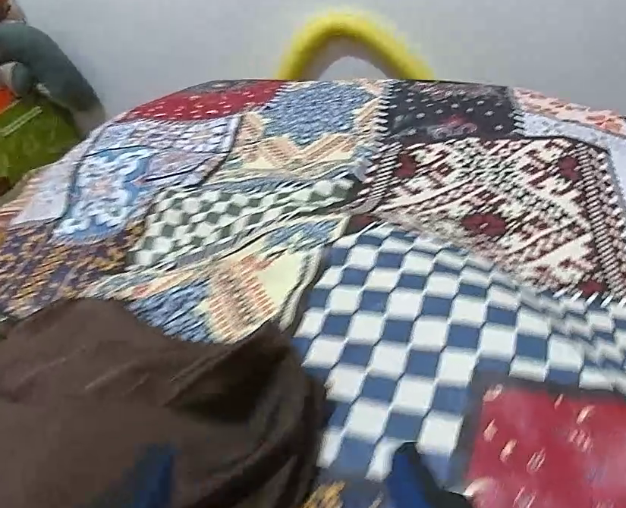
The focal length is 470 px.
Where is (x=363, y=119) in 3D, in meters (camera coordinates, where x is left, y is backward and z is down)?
(-0.056, -0.498, -0.148)

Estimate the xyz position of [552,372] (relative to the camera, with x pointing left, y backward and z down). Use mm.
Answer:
(-97, -167, 43)

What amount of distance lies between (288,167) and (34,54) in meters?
1.27

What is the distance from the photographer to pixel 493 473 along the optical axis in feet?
0.47

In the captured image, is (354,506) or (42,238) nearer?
(354,506)

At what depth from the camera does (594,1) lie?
91.6 cm

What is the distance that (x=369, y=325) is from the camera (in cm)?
21.2

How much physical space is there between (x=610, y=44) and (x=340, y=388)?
4.167 ft

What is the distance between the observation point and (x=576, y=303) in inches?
9.20

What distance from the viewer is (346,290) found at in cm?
23.1

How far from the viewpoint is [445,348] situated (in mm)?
190

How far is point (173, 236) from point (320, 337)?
0.818ft

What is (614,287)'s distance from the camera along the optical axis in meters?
0.25

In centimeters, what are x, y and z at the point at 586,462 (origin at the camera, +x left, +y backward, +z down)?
(-10.0, -13.5, 6.9)

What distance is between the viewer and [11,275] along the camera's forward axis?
464mm

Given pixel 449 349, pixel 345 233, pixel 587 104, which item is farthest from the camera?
pixel 587 104

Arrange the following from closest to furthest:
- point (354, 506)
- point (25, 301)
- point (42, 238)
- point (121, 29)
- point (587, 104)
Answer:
point (354, 506) → point (25, 301) → point (42, 238) → point (587, 104) → point (121, 29)

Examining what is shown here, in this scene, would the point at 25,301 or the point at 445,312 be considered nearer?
the point at 445,312

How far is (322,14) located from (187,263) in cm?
103.7

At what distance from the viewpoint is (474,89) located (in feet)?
1.64

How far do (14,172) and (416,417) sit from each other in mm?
1496

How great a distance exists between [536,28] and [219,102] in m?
0.91
